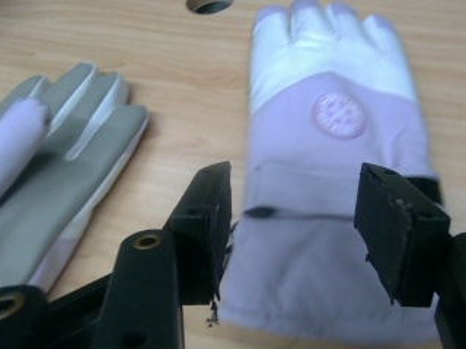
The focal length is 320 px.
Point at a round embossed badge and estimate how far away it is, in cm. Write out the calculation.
Position in the image: (340, 118)
Opposite edges: (313, 114), (363, 114)
Span in pixels = 363 − 313 = 50 px
Actual span ≈ 2.8 cm
Depth = focal length × actual span ÷ span in pixels = 320 × 2.8 ÷ 50 = 17.9 cm
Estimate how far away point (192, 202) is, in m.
0.077
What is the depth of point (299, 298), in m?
0.135
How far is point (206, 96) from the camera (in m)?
0.245
